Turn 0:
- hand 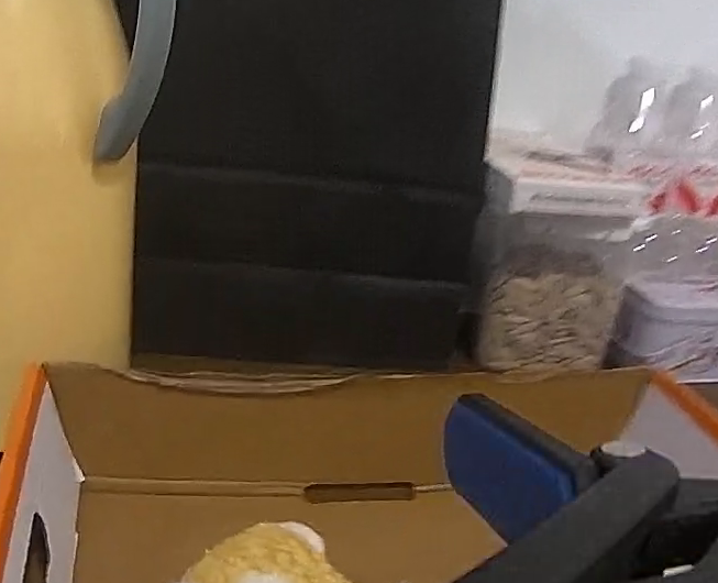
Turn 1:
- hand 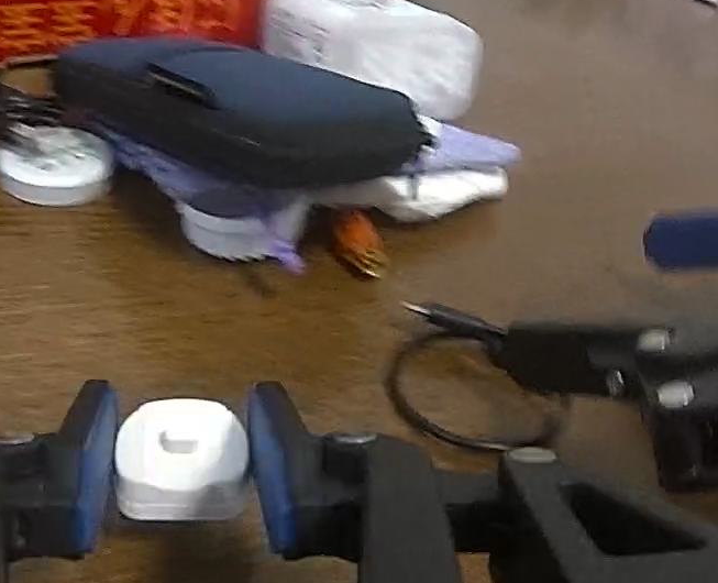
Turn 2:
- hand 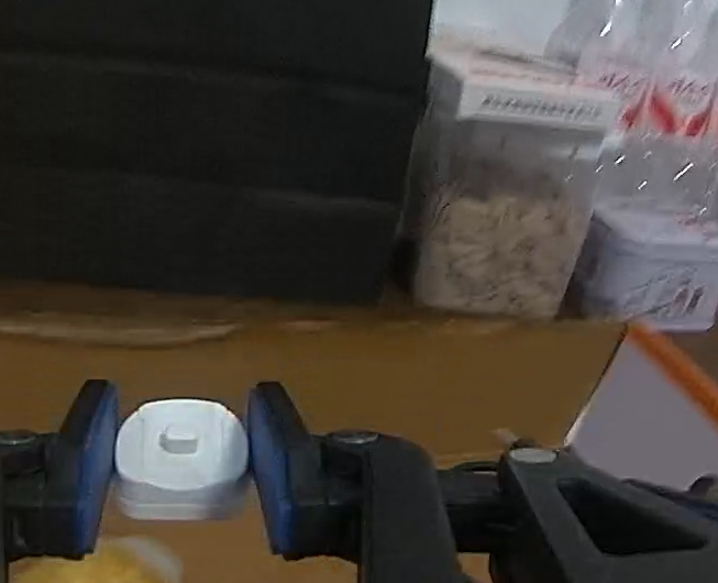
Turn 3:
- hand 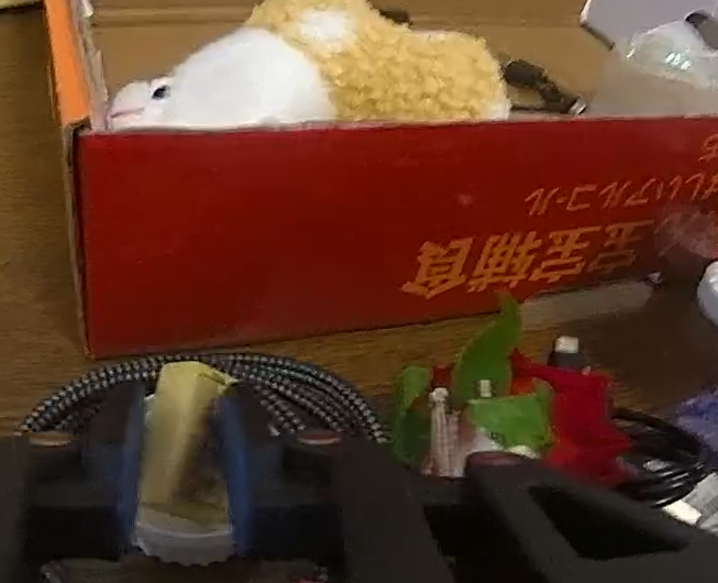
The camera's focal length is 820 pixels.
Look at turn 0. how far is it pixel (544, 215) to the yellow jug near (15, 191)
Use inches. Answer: 12.6
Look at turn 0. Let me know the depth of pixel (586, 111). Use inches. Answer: 25.9
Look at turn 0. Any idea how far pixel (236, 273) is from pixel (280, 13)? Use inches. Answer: 6.7
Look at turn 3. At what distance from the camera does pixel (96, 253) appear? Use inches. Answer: 7.2
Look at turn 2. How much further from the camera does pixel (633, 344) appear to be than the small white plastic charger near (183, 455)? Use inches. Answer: 8.9
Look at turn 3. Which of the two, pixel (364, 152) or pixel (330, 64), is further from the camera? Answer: pixel (330, 64)
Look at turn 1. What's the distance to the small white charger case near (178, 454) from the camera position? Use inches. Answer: 5.0
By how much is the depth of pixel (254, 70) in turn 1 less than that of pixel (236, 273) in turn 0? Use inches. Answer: 11.9
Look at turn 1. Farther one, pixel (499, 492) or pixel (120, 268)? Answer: pixel (120, 268)
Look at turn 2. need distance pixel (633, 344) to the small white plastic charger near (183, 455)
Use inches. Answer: 10.7
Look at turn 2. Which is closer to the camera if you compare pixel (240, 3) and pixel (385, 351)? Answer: pixel (385, 351)
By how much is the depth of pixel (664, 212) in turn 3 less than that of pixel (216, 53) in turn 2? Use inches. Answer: 6.4
